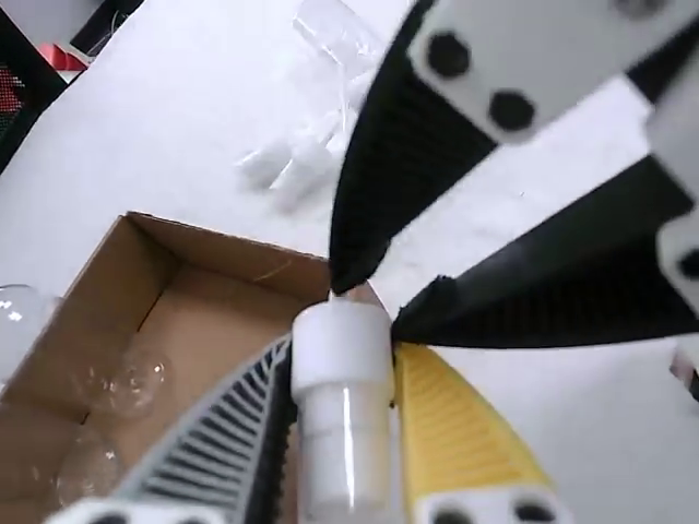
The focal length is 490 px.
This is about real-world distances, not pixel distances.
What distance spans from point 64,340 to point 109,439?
57 millimetres

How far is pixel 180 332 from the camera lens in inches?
11.06

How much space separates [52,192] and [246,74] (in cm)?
18.3

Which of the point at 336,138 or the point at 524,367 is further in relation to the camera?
the point at 336,138

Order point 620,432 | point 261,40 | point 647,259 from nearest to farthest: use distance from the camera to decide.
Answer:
point 647,259 → point 620,432 → point 261,40

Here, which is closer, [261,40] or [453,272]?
[453,272]

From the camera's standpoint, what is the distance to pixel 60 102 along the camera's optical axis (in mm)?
482

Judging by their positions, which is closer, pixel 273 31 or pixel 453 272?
pixel 453 272

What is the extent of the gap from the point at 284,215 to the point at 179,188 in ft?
0.311

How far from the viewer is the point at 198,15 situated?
0.481 m

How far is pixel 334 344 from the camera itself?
0.102 m

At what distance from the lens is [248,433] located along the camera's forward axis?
0.292ft

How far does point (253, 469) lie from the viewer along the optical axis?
0.272 ft

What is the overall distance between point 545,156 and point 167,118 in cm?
29.5

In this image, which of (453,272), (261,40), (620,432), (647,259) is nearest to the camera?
(647,259)

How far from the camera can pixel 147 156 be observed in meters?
0.385

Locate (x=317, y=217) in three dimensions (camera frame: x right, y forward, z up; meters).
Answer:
(-0.019, 0.298, 0.028)

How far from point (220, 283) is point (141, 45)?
328mm

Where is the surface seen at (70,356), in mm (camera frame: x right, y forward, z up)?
(-141, 251, -47)

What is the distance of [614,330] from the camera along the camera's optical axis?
8.1cm

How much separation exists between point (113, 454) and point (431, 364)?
21.5 centimetres

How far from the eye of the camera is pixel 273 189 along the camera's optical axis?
0.315 meters

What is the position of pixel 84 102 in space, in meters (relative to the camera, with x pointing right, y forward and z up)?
(-0.248, 0.464, 0.152)
